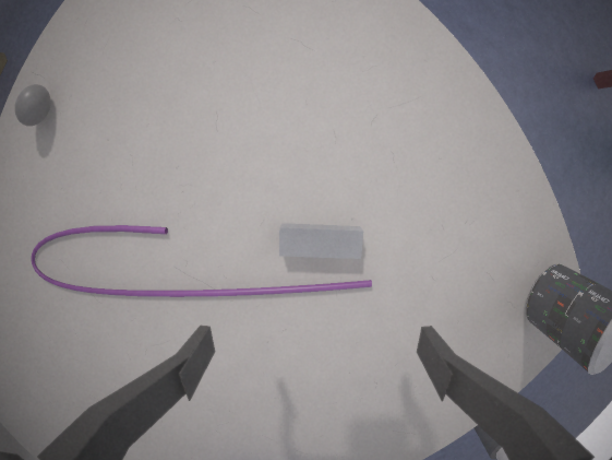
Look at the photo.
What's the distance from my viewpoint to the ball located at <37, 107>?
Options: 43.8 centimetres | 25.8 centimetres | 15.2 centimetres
15.2 centimetres
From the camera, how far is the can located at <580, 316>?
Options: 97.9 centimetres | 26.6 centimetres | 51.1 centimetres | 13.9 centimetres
13.9 centimetres
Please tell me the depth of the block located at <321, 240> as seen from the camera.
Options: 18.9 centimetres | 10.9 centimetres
18.9 centimetres
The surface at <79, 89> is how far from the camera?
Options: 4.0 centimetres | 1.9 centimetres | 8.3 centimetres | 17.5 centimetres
17.5 centimetres
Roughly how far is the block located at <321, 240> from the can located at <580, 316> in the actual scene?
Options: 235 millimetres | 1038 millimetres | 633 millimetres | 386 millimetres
235 millimetres
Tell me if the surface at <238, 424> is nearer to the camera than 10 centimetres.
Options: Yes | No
No
